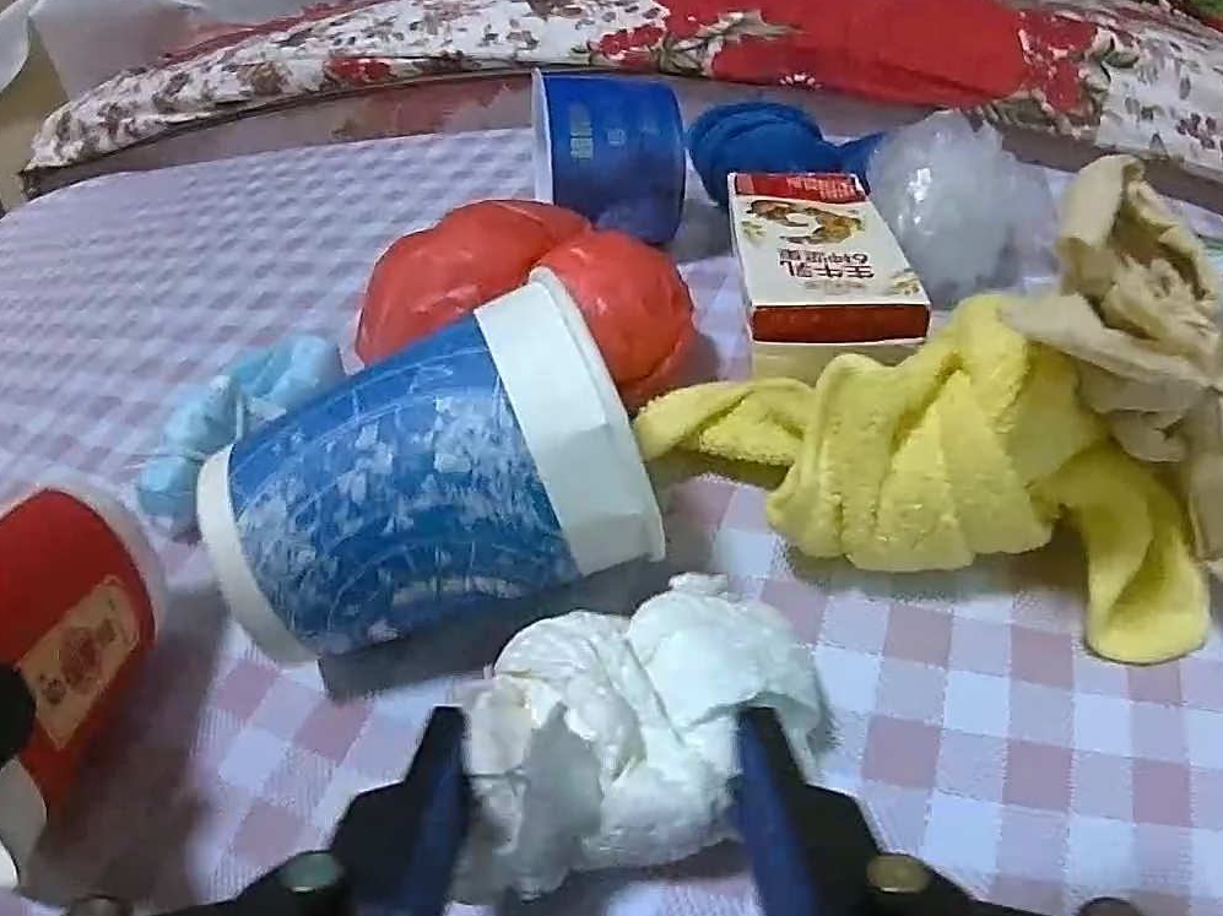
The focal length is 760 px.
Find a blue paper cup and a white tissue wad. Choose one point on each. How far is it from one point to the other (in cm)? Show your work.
Blue paper cup: pixel (477, 466), depth ≈ 13.1 cm
White tissue wad: pixel (600, 726), depth ≈ 11.4 cm
Gap in the image plane ≈ 4.7 cm
Depth gap = 13.1 - 11.4 = 1.7 cm
Total distance = √(gap in the image plane² + depth gap²) = √(4.7² + 1.7²) = 5.0 cm
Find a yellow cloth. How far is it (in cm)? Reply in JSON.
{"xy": [954, 455], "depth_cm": 13.2}
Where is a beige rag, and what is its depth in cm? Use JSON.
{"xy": [1138, 305], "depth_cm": 10.3}
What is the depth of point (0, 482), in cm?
25.3
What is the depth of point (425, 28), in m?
0.469
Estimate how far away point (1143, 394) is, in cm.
11.2
